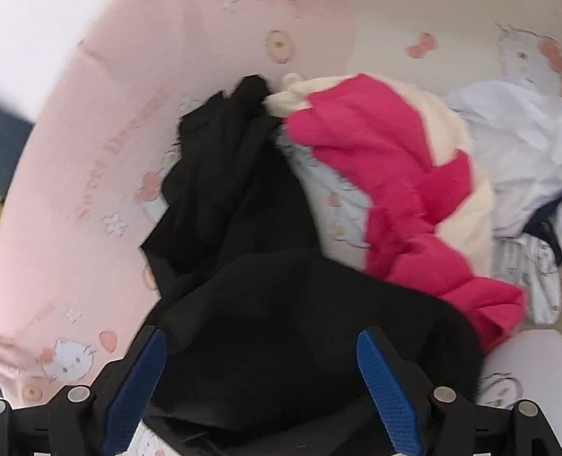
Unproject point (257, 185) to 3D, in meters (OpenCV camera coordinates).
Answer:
(-0.031, -0.057, 0.419)

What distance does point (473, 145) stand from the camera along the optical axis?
25.5 cm

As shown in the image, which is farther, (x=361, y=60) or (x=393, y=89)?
(x=361, y=60)

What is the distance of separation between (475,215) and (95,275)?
0.733 meters

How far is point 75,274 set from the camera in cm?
62.1

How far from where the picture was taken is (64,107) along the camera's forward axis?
1.621ft

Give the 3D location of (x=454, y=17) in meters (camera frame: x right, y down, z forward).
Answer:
(0.249, -0.301, 0.324)

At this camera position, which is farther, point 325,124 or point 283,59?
point 283,59

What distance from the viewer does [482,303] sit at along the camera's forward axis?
0.206 metres

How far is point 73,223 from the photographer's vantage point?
0.586 meters

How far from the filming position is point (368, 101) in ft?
1.095

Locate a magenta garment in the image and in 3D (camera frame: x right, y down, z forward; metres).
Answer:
(398,197), at (0.113, -0.030, 0.289)

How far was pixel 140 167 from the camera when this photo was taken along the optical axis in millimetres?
598

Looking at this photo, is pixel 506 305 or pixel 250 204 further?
pixel 250 204

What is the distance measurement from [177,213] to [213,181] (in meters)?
0.074

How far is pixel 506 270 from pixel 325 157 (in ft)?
0.843

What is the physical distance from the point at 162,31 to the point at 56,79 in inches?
9.65

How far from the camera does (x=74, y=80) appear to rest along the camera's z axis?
1.570 ft

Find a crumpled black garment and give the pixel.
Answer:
(265, 300)
